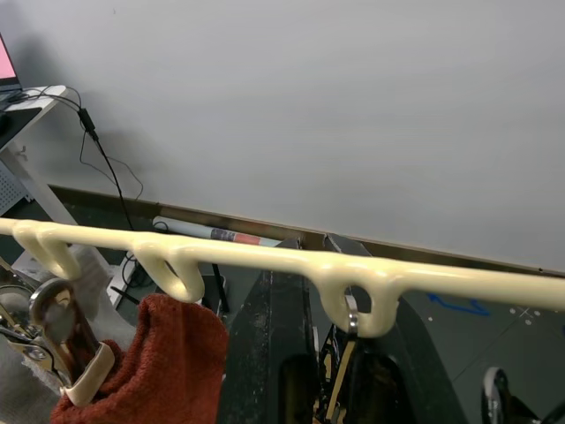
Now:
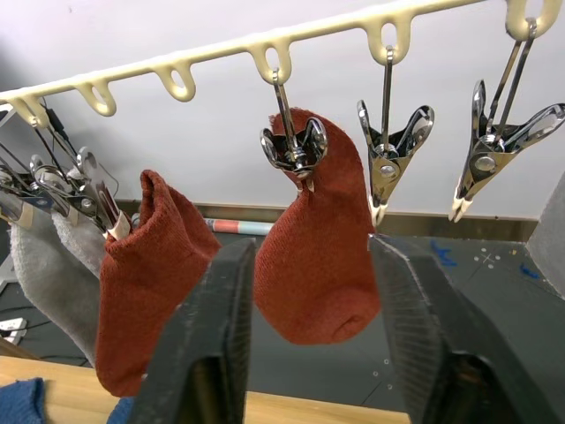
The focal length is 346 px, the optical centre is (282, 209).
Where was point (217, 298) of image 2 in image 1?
on the gripper
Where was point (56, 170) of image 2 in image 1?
moved
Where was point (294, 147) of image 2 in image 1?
moved
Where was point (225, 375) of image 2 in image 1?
on the gripper
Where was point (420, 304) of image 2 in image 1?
on the gripper
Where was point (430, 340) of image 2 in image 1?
on the gripper
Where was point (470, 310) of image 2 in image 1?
on the gripper
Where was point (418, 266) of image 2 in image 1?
on the gripper
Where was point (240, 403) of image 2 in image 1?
on the gripper
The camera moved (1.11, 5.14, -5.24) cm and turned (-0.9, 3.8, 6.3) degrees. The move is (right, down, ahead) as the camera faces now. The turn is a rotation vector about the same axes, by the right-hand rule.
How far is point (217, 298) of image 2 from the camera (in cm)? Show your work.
In image 1: it moves with the camera, so can't triangulate
Depth by eye ≈ 6.9 cm
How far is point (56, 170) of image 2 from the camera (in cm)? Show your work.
In image 1: it moved, so can't triangulate
Depth by eye ≈ 22.2 cm
